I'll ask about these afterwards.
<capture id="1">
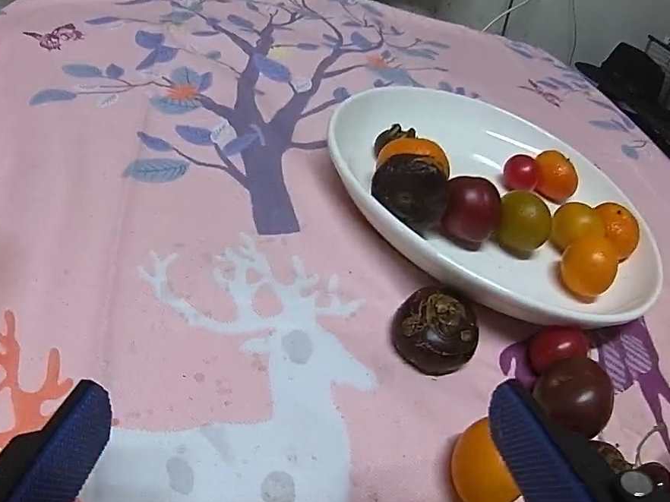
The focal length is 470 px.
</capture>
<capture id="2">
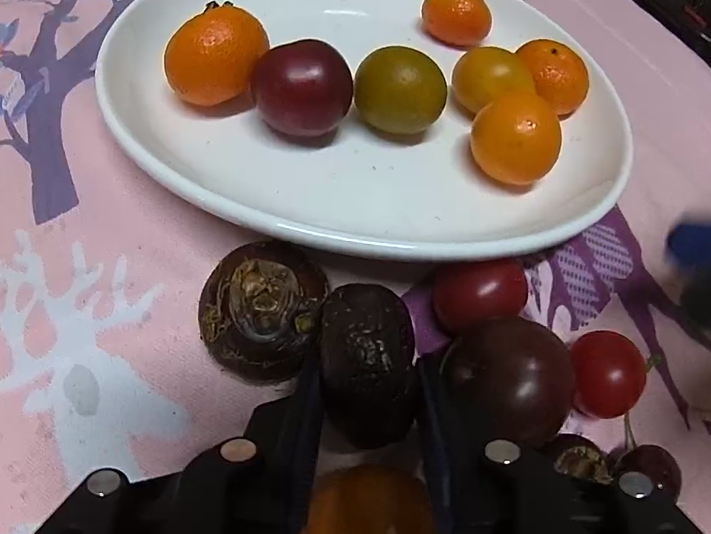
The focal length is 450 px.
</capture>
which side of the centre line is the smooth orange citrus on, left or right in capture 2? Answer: left
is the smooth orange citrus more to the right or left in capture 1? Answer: right
